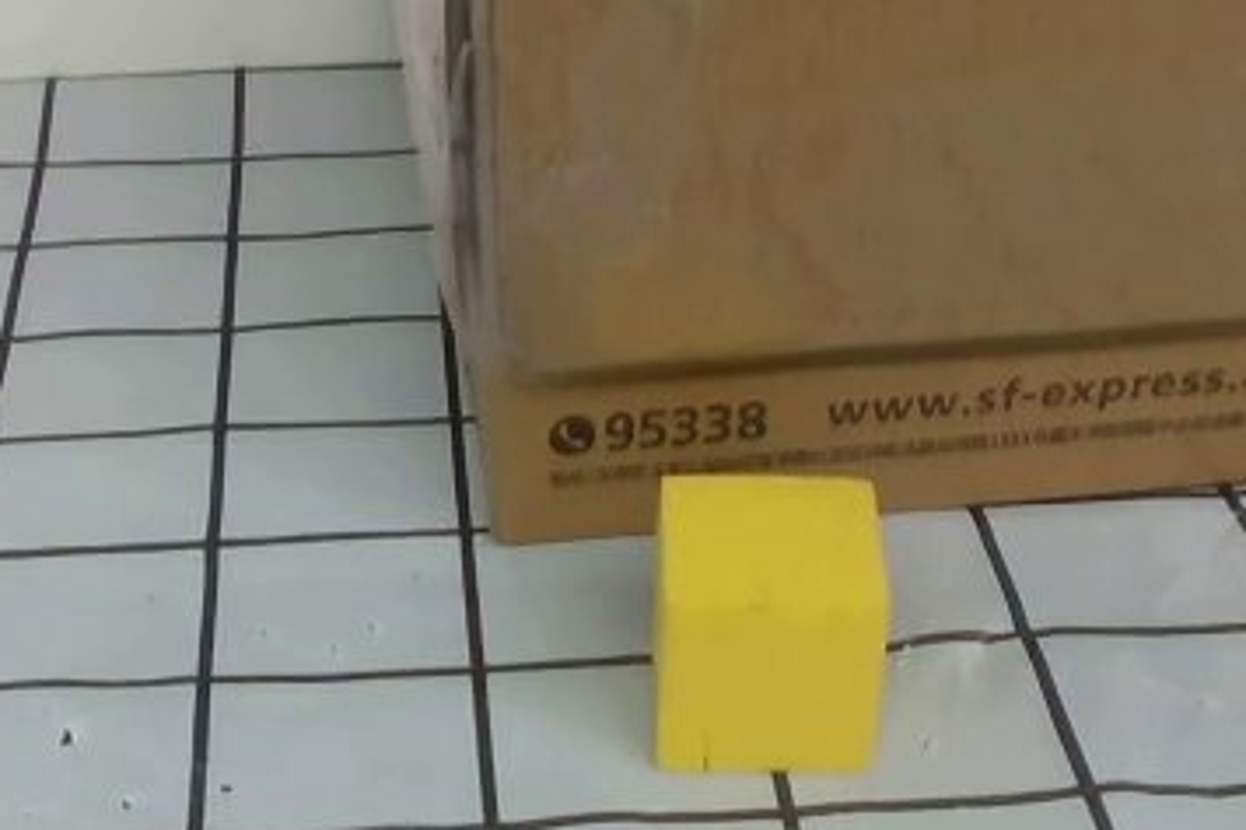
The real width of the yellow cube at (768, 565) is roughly 3.6 cm.
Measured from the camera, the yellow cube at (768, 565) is 34.0 cm away.
